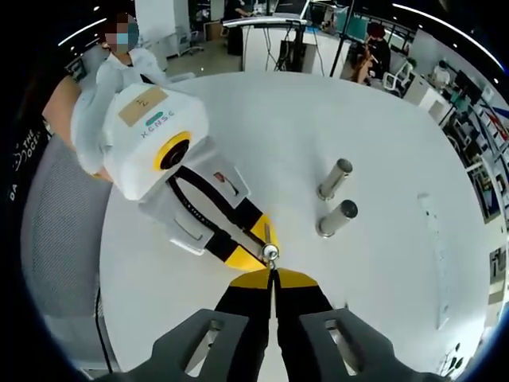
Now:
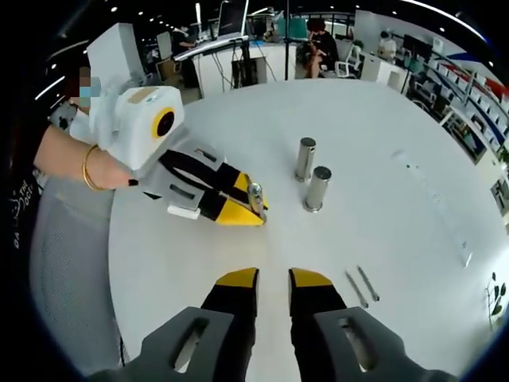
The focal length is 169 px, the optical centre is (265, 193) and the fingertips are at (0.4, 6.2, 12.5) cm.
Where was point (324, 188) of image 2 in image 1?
[344, 222]
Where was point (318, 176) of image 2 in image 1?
[344, 212]
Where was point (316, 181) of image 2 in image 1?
[340, 214]
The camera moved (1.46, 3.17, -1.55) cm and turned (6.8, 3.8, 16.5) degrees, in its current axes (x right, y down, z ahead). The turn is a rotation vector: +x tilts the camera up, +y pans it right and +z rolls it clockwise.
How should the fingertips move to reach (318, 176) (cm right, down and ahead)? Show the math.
Same point in image 1: (344, 212)
Lens distortion: small
Corrected for the turn = (344, 212) rotated by (-6.8, -3.8, -16.5) degrees = (337, 210)
Parallax in y = 210 − 176 = 34 px
Pixels from centre = 210 − 193 = 17 px
Depth = (focal length × move down − pixels from centre × move ahead) ÷ parallax = (169 × 3.17 − 17 × (-1.55)) ÷ 34 = (535.73 − (-26.35)) ÷ 34 = 562.08 ÷ 34 = 16.5 cm
Right of the camera ≈ 5.4 cm
Down from the camera ≈ -1.7 cm
From the fingertips = (right, down, depth) − fingertips = (5.4, -1.7, 16.5) − (0.4, 6.2, 12.5) = (5.0, -7.9, 4.0) cm
Between the fingers? no
